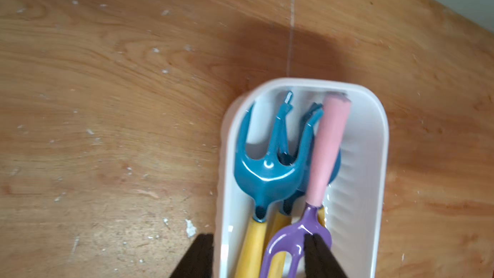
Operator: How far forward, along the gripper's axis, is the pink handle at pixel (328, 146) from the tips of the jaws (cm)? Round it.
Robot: 13 cm forward.
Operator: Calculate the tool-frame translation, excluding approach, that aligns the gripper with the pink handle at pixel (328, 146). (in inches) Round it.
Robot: Shift 3 in right and 2 in down.
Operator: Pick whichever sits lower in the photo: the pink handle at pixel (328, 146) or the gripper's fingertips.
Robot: In the photo, the gripper's fingertips appear lower than the pink handle at pixel (328, 146).
